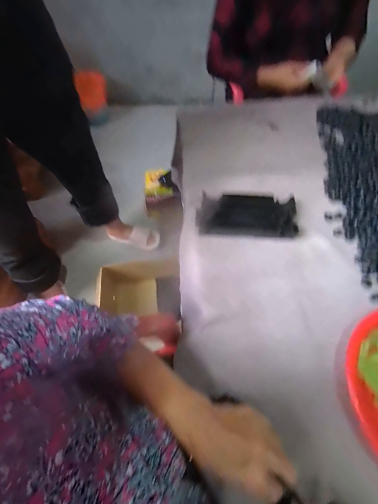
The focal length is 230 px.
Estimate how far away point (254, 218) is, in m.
0.459
